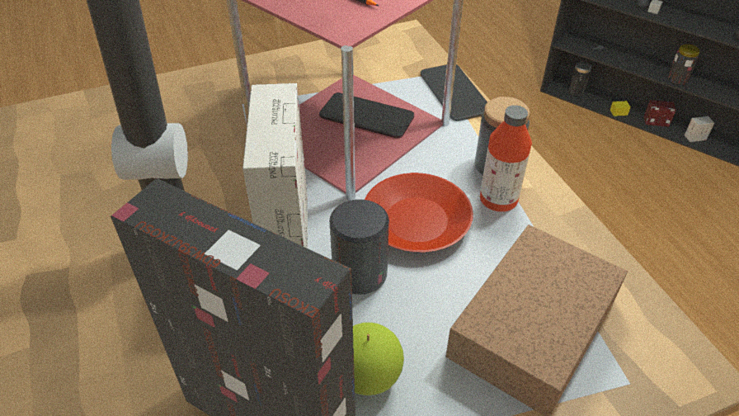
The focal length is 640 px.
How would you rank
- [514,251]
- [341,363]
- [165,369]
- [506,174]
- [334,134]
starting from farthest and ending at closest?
[334,134], [506,174], [514,251], [165,369], [341,363]

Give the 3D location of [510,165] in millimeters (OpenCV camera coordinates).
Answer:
(195, -59, 888)

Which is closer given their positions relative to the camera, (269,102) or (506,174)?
(269,102)

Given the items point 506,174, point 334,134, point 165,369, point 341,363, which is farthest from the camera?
point 334,134

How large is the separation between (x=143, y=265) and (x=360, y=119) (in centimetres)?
60.1

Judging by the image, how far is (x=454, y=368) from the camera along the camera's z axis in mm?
769

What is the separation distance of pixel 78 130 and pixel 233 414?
0.642 meters

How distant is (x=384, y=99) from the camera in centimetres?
114.1

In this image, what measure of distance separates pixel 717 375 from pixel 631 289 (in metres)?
0.144

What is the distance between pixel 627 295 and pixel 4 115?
104.5cm

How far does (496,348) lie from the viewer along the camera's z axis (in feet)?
2.351

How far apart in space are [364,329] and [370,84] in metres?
0.579

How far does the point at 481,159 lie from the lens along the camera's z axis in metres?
0.987

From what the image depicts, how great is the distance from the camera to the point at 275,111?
776 mm

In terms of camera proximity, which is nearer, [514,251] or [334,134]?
[514,251]

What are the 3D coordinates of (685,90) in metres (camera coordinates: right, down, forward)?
(1.102, -0.409, 2.238)

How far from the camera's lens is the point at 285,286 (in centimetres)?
46.9

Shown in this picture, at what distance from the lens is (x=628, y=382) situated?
757mm

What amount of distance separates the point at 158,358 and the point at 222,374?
198 mm

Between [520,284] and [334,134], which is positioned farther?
[334,134]

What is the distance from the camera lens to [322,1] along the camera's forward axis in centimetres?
87.5

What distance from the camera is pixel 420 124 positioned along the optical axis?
1.091 m

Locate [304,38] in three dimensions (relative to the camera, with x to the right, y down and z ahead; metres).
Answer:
(-0.291, -0.761, 2.884)
